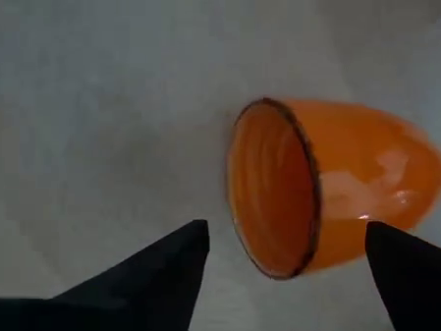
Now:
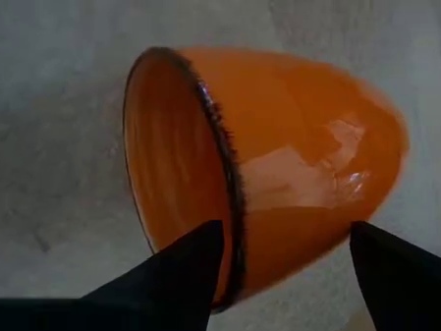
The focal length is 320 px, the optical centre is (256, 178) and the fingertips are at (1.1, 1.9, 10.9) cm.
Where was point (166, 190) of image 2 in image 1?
[254, 199]
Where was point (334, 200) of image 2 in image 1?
[383, 213]
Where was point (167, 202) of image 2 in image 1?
[253, 208]
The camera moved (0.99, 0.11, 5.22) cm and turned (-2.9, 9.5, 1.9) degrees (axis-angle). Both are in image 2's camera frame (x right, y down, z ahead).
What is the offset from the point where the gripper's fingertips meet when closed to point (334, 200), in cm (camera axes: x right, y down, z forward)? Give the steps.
In image 1: (383, 213)
Lens distortion: small
With the camera's turn undone = (383, 213) rotated by (2.9, -9.5, -1.9) degrees = (325, 192)
Shift in x = 325 - 334 = -9 px, too small to triangulate
Estimated depth ≈ 9.5 cm
Right of the camera = (x - centre x) * depth / focal length = (334 - 256) * 9.5 / 320 = 2.3 cm
Down from the camera = (y - centre y) * depth / focal length = (200 - 178) * 9.5 / 320 = 0.7 cm
Offset = (right, down, depth) - fingertips = (2.3, 0.7, 9.5) - (1.1, 1.9, 10.9) = (1.2, -1.2, -1.4) cm
Between the fingers? maybe
